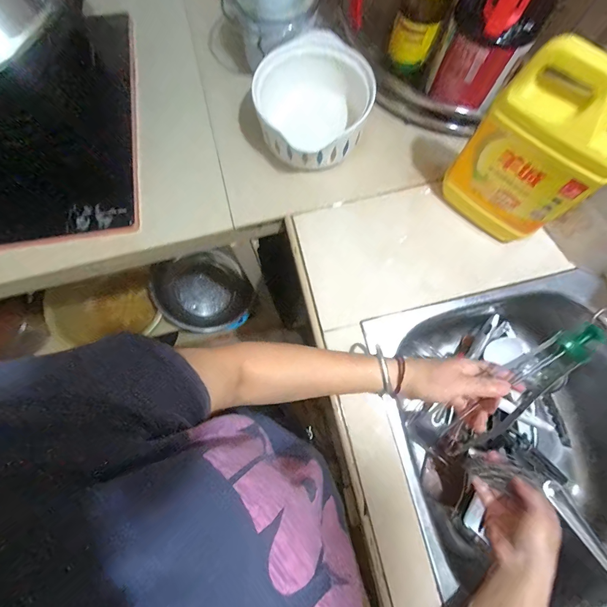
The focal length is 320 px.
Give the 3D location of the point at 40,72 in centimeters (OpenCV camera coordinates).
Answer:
(-30.8, -27.0, 37.5)

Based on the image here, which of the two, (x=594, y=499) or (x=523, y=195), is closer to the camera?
(x=523, y=195)

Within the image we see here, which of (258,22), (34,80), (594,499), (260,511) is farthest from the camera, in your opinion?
(594,499)

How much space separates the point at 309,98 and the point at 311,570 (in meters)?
0.576

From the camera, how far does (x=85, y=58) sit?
43.5 cm

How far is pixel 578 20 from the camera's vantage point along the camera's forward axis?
36.5 cm

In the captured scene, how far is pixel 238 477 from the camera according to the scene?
205 mm

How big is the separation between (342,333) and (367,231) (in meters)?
0.175

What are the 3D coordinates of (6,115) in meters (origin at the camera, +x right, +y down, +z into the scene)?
(-0.374, -0.236, 0.403)

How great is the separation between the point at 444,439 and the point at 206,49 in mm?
796

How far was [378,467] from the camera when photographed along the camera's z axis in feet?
1.441

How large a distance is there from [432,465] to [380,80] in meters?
0.638

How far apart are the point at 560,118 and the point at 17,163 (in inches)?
28.90

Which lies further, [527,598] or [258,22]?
[258,22]

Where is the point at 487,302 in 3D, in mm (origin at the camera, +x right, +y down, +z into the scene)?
(270, -2, 469)

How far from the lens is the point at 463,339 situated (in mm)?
591

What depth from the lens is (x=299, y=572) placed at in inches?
7.84

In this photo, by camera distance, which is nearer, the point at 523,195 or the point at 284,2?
the point at 523,195

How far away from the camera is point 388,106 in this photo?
0.518 meters

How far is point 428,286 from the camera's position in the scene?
1.639ft

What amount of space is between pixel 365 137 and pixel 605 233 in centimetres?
35.4

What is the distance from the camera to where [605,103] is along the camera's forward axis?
0.291 meters

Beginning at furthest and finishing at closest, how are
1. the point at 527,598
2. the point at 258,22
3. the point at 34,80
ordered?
the point at 258,22 > the point at 34,80 > the point at 527,598
